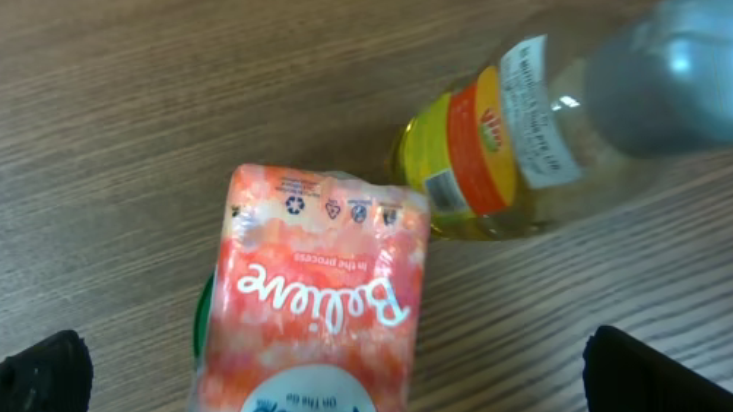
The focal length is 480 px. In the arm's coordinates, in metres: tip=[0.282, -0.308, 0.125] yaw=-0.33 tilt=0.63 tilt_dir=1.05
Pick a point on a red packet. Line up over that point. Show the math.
Red packet: at (305, 361)
Spot straight below the gripper: (320, 338)
Offset right in the picture ~ -0.003 m
Offset up in the picture ~ -0.005 m
Picture right, in the arm's axes = (cos(yaw), sin(yaw)) = (cos(-0.33), sin(-0.33)) = (0.946, -0.324)
Picture up, in the arm's axes = (-sin(yaw), cos(yaw)) = (0.324, 0.946)
Move = offset right * picture right + offset up * picture up = -0.003 * (0.946, -0.324) + (-0.005) * (0.324, 0.946) = (-0.004, -0.004) m
Goal = tip + move = (0.282, -0.308) + (-0.004, -0.004) = (0.278, -0.312) m
Length of the move = sqrt((-0.004)**2 + (-0.004)**2) = 0.006 m
Lined up before moving (within 0.02 m)? 0.006 < 0.02, so yes
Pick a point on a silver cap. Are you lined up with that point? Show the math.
Silver cap: at (695, 76)
Spot straight below the gripper: (320, 338)
Offset right in the picture ~ 0.059 m
Offset up in the picture ~ 0.051 m
Picture right, in the arm's axes = (cos(yaw), sin(yaw)) = (cos(-0.33), sin(-0.33)) = (0.946, -0.324)
Picture up, in the arm's axes = (-sin(yaw), cos(yaw)) = (0.324, 0.946)
Move = offset right * picture right + offset up * picture up = 0.059 * (0.946, -0.324) + 0.051 * (0.324, 0.946) = (0.072, 0.029) m
Goal = tip + move = (0.282, -0.308) + (0.072, 0.029) = (0.354, -0.279) m
Length of the move = sqrt(0.072**2 + 0.029**2) = 0.078 m
Lined up (within 0.02 m)? 0.078 >= 0.02, so no
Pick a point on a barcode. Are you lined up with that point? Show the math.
Barcode: at (443, 189)
Spot straight below the gripper: (320, 338)
Offset right in the picture ~ 0.048 m
Offset up in the picture ~ 0.045 m
Picture right, in the arm's axes = (cos(yaw), sin(yaw)) = (cos(-0.33), sin(-0.33)) = (0.946, -0.324)
Picture up, in the arm's axes = (-sin(yaw), cos(yaw)) = (0.324, 0.946)
Move = offset right * picture right + offset up * picture up = 0.048 * (0.946, -0.324) + 0.045 * (0.324, 0.946) = (0.060, 0.027) m
Goal = tip + move = (0.282, -0.308) + (0.060, 0.027) = (0.342, -0.281) m
Length of the move = sqrt(0.060**2 + 0.027**2) = 0.066 m
Lined up (within 0.02 m)? 0.066 >= 0.02, so no
